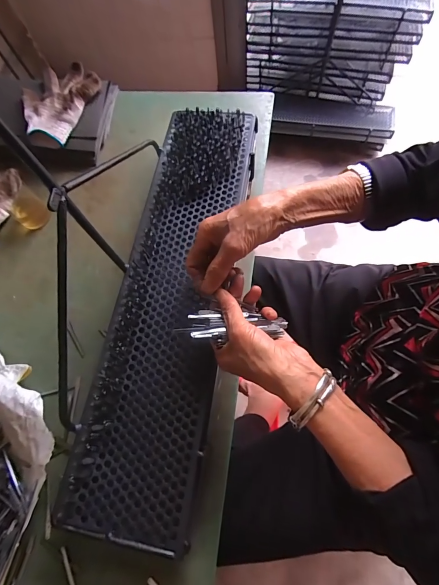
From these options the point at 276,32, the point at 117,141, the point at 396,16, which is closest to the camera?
the point at 117,141

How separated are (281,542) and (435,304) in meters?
0.367

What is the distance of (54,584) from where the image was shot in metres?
0.354

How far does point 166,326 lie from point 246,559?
0.339 meters

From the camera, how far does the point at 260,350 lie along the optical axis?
0.283m

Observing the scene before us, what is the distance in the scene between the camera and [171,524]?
0.312 metres

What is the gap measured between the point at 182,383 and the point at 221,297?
114mm

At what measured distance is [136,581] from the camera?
35.0 cm

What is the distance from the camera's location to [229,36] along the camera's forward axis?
116.6cm

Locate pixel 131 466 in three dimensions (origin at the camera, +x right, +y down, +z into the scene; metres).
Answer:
(-0.098, 0.193, 0.335)

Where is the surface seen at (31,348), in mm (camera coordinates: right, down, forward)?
(-291, 87, 467)

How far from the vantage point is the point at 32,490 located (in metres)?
0.379

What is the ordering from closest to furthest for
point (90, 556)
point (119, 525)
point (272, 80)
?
point (119, 525) < point (90, 556) < point (272, 80)

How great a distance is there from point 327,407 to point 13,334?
464mm

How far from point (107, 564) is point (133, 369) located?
22.8cm

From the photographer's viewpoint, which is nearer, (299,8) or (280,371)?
(280,371)

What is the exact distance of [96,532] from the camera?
314mm

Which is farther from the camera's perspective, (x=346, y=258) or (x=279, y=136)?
(x=279, y=136)

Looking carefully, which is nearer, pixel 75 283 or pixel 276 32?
pixel 75 283

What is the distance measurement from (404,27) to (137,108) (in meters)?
1.034

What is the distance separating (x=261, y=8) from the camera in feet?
3.567

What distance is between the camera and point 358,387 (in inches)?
14.41

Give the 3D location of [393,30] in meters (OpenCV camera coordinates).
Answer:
(0.604, -0.909, 1.045)
